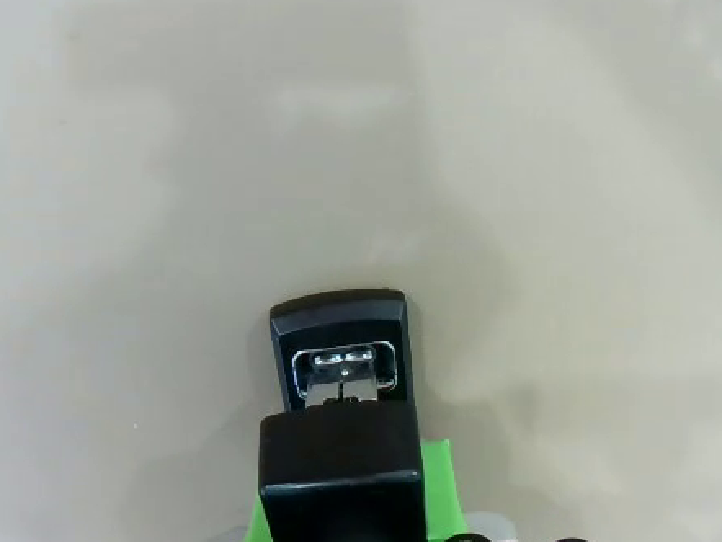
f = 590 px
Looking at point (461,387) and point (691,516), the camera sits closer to point (461,387).
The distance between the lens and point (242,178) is 5.2 inches.
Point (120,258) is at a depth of 5.3 inches.
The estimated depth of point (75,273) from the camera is 5.3 inches.
